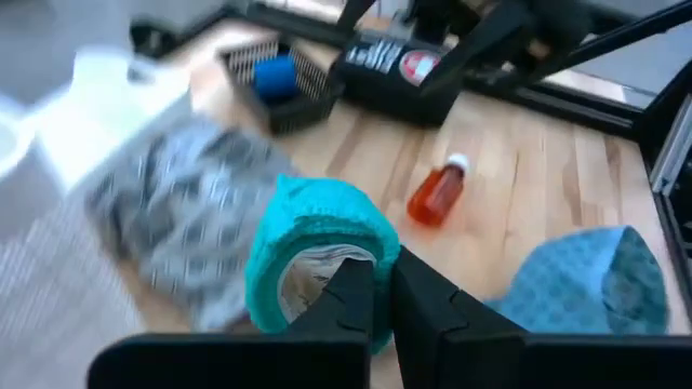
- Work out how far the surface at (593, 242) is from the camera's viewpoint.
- approximately 29.4 centimetres
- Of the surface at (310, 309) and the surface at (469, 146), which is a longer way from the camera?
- the surface at (469, 146)
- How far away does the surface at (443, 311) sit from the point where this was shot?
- approximately 6.5 centimetres
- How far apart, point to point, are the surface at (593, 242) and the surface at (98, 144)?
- approximately 51.7 centimetres
